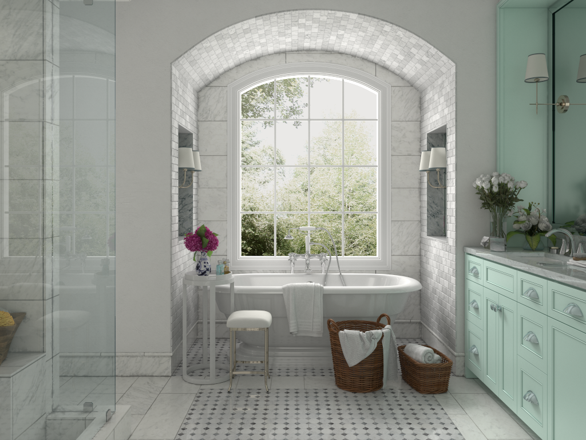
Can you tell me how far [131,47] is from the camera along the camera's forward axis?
4.46 m

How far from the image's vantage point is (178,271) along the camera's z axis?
472 cm

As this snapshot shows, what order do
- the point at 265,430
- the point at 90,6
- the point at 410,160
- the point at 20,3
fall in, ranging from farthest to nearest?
1. the point at 410,160
2. the point at 265,430
3. the point at 90,6
4. the point at 20,3

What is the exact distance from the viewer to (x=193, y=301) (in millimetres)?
5417

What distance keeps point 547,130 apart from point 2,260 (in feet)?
13.8

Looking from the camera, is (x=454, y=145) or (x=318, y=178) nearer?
(x=454, y=145)

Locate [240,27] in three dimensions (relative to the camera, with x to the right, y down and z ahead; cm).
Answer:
(-48, -154, 456)

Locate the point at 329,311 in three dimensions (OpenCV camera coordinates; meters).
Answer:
(0.33, 1.03, 4.64)

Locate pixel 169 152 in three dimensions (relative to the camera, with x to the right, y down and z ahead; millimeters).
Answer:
(-1084, -409, 4457)

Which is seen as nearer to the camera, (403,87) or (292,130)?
(403,87)

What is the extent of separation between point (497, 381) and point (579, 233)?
4.26 ft

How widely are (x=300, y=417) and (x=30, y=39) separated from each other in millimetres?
2910

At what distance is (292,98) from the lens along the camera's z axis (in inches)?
424

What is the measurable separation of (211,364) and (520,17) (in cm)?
398

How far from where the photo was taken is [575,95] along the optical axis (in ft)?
13.1

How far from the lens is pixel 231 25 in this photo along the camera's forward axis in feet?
14.6

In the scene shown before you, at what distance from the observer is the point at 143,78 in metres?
4.46

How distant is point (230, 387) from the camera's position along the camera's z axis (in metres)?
4.10

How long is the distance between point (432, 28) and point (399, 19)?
0.30 metres

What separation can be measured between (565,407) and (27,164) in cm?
302

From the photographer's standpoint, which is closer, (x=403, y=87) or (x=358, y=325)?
(x=358, y=325)

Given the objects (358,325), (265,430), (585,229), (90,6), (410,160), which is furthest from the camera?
(410,160)

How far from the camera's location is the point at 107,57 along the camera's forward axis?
312cm
